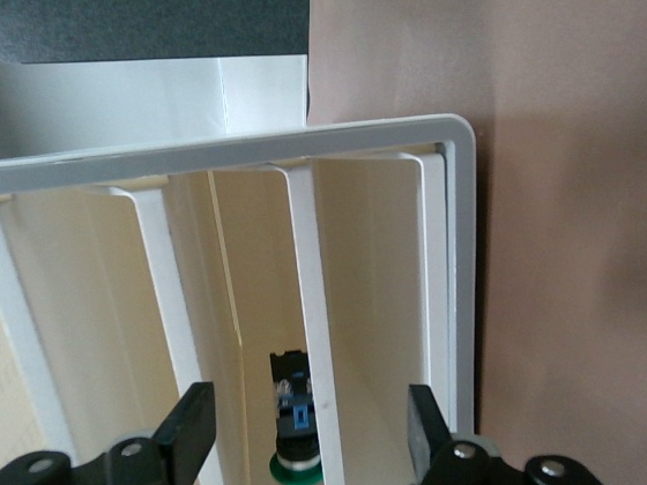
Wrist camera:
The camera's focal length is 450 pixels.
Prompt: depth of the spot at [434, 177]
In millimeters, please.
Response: 225

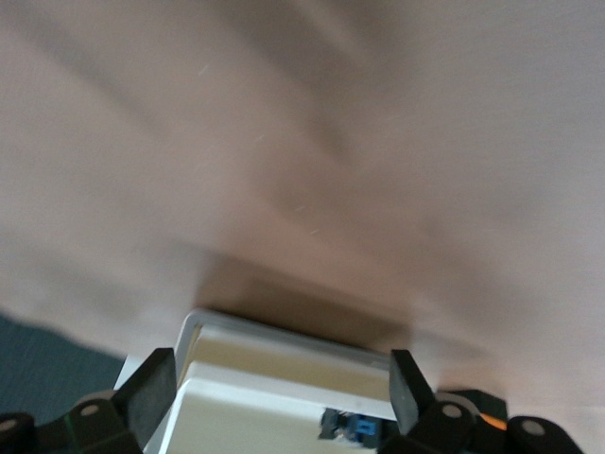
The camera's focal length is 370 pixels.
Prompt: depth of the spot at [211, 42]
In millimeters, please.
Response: 148

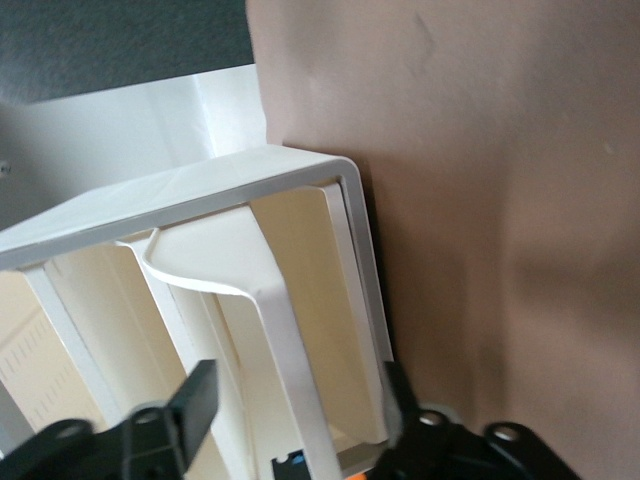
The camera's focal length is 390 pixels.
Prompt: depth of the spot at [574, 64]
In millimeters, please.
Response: 105

